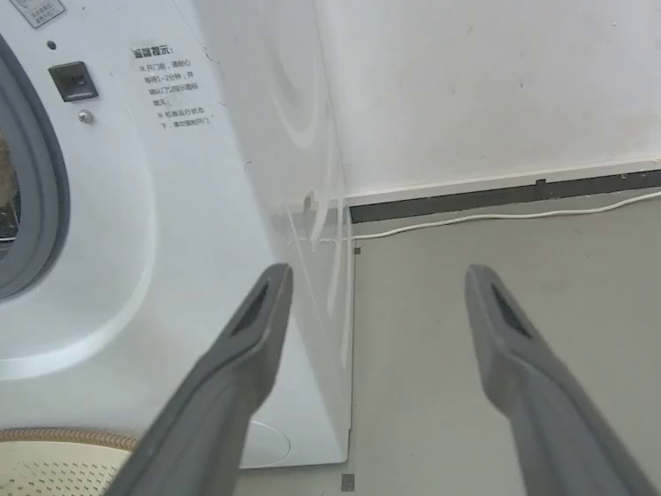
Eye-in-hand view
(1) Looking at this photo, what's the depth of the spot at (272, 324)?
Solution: 91 mm.
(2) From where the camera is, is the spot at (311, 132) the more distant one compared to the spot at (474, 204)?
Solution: No.
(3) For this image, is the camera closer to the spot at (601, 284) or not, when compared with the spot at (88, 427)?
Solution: No.
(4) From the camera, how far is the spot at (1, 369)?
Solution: 442 mm.
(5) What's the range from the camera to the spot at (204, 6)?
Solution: 233 mm.
